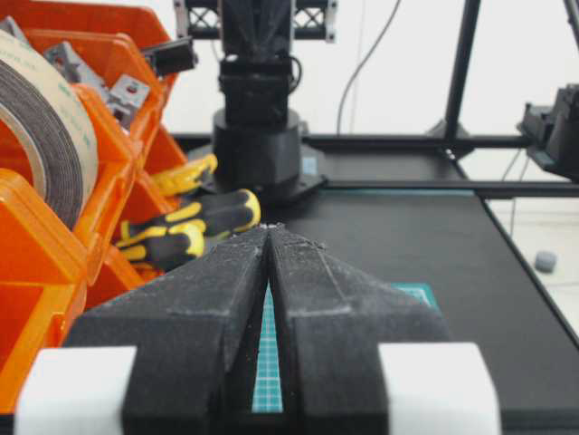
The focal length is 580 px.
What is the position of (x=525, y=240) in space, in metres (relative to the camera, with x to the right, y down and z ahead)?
(0.959, 0.103, 2.233)

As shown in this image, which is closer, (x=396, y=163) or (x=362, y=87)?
(x=396, y=163)

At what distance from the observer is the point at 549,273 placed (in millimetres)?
2047

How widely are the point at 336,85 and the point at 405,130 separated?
323 millimetres

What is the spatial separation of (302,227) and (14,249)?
1.804ft

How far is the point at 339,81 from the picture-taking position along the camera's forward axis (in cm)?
195.1

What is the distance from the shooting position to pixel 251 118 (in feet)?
2.576

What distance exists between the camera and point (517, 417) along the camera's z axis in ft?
0.282

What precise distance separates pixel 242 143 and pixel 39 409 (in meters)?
0.691

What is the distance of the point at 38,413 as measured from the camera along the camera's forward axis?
8.6cm

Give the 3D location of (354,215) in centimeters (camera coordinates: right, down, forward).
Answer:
(10.1, 0.1, 76.8)

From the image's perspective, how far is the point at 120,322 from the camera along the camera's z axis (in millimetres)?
91

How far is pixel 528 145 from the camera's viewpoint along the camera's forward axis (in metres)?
0.985

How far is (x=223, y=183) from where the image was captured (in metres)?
0.793

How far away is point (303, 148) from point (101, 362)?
0.828 meters

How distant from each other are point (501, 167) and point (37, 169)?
6.662 ft

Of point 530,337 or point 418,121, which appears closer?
point 530,337

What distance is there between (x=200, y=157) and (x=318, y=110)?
120.6 centimetres

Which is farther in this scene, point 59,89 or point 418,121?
point 418,121

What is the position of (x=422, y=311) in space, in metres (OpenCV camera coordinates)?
(0.024, 0.016, 0.095)

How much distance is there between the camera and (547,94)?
6.511 ft

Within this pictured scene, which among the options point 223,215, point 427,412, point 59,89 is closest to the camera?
point 427,412

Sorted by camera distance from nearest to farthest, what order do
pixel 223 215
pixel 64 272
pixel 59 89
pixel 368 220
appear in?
1. pixel 64 272
2. pixel 59 89
3. pixel 223 215
4. pixel 368 220
